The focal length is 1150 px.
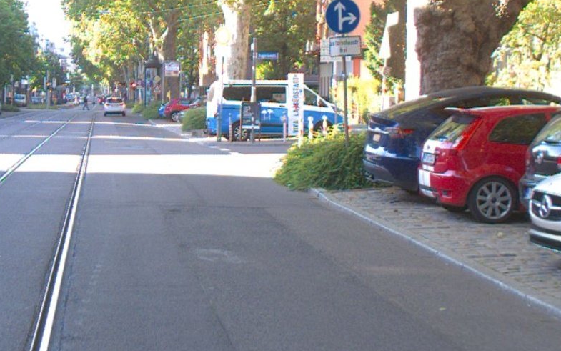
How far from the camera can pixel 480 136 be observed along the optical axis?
48.8 ft

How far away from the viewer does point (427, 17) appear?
20266 mm

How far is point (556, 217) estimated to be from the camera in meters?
10.6

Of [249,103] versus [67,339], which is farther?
[249,103]

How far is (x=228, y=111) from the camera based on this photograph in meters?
40.2

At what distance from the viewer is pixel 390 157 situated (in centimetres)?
1720

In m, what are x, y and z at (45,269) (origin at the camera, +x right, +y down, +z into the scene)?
(-2.09, 0.81, 10.20)

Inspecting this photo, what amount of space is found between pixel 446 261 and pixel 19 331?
18.2ft

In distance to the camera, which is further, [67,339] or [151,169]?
[151,169]

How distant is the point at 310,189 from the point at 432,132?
3866 mm

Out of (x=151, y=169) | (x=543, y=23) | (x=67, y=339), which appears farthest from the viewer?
(x=543, y=23)

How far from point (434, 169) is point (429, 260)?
3692 mm

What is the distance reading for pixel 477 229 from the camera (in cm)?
1394

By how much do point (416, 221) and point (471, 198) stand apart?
2.91 ft

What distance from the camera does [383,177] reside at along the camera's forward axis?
17340 millimetres

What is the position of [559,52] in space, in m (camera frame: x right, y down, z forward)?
(9.12, -3.91, 39.38)

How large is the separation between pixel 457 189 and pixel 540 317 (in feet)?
18.7

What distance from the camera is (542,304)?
9689mm

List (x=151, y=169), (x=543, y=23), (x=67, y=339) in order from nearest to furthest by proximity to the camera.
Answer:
(x=67, y=339)
(x=151, y=169)
(x=543, y=23)

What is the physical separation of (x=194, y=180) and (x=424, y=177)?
6.03 meters

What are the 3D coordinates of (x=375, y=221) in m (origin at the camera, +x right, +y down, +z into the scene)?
(1.21, 0.57, 15.22)

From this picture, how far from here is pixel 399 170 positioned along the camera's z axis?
17.1 metres
